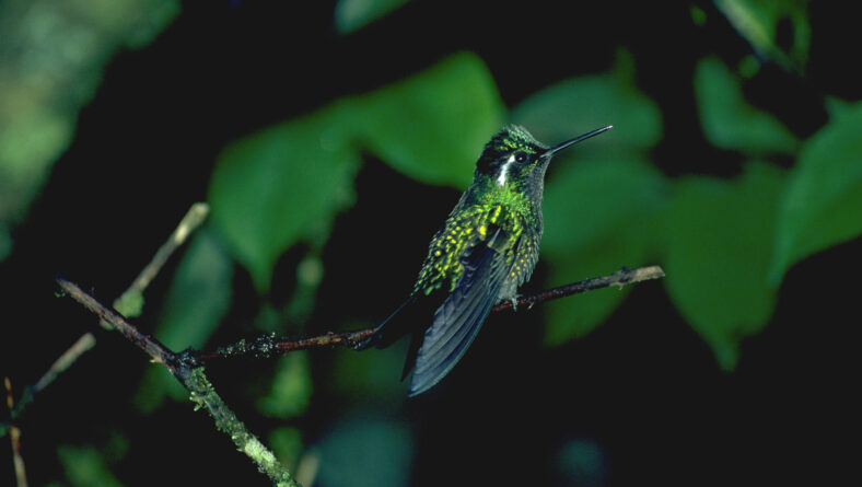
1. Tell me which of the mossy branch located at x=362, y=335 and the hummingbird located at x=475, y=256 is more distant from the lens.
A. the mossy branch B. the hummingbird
B
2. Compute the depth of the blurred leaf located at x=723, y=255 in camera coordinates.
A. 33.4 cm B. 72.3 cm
A
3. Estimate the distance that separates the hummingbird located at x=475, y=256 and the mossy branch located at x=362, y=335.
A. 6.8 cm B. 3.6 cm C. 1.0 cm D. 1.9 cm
A
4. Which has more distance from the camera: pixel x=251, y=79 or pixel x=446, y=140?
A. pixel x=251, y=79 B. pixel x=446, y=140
A
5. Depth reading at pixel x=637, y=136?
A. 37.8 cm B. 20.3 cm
A
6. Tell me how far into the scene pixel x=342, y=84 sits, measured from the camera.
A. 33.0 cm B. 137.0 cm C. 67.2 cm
A
